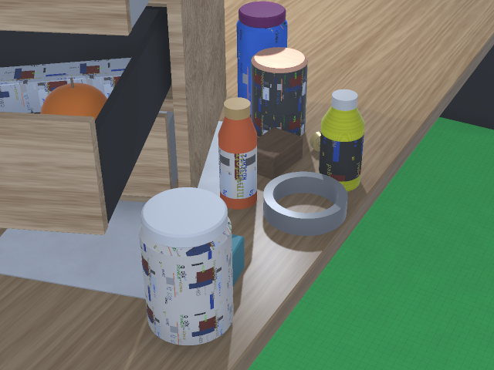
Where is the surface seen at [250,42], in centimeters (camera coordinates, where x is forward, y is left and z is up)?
(107.3, -0.5, 19.3)

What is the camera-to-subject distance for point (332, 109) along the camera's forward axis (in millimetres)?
939

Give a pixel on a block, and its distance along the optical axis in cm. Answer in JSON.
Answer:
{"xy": [278, 152], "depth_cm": 99.3}

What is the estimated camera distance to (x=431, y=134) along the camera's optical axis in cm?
236.6

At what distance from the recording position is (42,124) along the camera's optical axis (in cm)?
61.7

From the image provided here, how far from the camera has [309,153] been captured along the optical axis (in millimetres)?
1056

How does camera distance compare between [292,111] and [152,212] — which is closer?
[152,212]

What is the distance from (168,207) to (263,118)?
36.7 centimetres

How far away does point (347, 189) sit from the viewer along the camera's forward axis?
0.977m

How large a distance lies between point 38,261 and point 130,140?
0.211m

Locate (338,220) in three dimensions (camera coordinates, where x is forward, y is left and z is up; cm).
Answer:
(91.2, -10.5, -4.1)

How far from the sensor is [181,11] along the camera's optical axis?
823 millimetres

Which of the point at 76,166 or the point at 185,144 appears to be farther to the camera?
the point at 185,144

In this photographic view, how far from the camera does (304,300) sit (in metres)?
1.759

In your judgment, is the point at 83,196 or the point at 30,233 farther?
the point at 30,233

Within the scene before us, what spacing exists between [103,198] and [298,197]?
0.357 metres

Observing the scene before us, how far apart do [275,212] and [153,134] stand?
16.3cm

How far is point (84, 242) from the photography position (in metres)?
0.895
